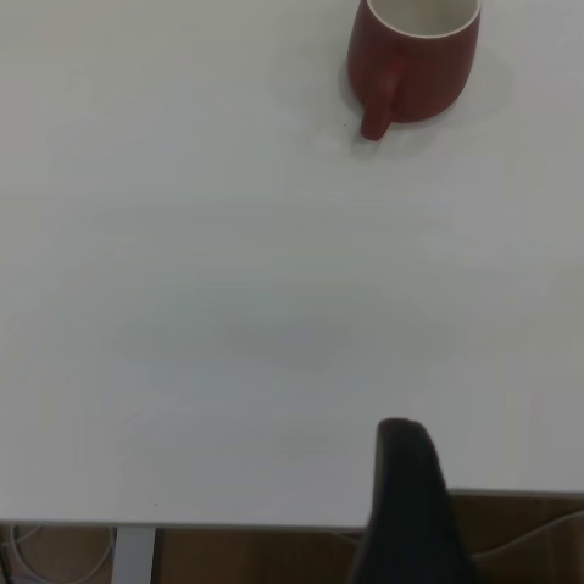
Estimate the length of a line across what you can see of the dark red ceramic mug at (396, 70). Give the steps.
Actual size ≈ 9.0 cm
Opposite edges: (348, 70), (470, 70)
Size in pixels = 470 - 348 = 122 px
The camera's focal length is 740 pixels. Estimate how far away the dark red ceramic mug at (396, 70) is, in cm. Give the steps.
Depth = focal length · actual size / size in pixels = 740 · 9.0 / 122 = 54.6 cm
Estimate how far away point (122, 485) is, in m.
0.453
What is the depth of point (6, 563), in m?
1.273
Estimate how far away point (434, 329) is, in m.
0.495
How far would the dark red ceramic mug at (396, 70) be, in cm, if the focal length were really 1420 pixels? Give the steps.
Depth = focal length · actual size / size in pixels = 1420 · 9.0 / 122 = 104.8 cm
